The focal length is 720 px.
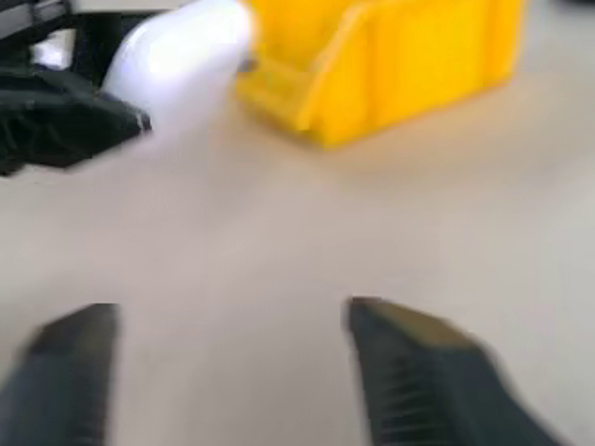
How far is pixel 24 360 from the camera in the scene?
7.6cm

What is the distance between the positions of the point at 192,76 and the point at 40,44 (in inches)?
2.70

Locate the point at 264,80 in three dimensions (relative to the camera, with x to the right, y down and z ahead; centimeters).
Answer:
(-2.0, -8.1, 41.2)

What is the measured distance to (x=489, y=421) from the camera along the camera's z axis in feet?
0.23

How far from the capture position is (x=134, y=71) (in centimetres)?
22.4

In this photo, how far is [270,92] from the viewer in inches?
16.04

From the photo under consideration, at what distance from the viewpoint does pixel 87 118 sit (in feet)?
0.66

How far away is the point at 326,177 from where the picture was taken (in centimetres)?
39.1

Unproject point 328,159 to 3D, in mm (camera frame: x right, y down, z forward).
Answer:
(16, -35, 405)

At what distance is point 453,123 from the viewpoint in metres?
0.43

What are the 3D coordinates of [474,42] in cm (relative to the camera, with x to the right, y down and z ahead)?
(9.8, -10.2, 42.8)

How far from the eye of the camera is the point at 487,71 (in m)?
0.45

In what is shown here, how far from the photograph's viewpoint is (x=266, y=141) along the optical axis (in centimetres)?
42.9
